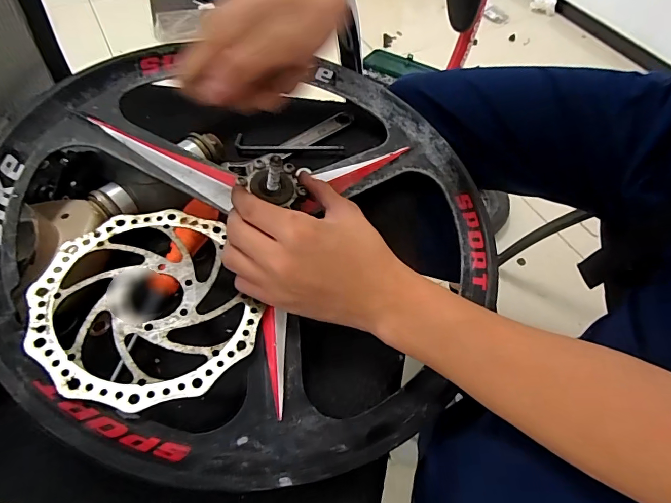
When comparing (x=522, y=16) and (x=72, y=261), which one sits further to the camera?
(x=522, y=16)

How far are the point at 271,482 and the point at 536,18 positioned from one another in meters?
1.82

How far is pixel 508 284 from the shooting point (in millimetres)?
900

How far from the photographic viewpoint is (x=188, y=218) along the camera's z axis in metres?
0.33

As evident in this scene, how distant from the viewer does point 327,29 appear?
24.7 centimetres

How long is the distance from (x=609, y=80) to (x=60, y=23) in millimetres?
1772

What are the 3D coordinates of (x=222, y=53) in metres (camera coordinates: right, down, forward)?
(-0.065, -0.114, 0.239)

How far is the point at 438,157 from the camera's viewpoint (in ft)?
1.39

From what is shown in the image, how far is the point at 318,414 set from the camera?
0.895 feet

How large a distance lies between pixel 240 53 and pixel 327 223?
4.48 inches

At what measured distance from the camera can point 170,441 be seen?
0.798ft

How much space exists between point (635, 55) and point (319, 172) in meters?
1.59

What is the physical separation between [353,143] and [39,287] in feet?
1.05

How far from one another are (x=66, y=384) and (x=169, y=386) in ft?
0.19

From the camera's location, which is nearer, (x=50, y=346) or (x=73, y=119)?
(x=50, y=346)

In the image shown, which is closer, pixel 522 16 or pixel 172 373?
pixel 172 373

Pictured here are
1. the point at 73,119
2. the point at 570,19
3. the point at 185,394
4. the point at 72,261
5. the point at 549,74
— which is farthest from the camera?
the point at 570,19

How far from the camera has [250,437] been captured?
25.6 centimetres

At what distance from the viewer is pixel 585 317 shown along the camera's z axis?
2.689 feet

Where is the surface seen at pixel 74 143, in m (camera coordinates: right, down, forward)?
(-0.214, -0.088, 0.336)

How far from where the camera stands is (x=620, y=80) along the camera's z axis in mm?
436

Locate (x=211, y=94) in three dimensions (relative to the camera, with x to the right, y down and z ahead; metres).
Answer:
(-0.076, -0.096, 0.252)

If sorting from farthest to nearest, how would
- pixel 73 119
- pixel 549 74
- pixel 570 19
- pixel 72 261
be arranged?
pixel 570 19 → pixel 549 74 → pixel 73 119 → pixel 72 261
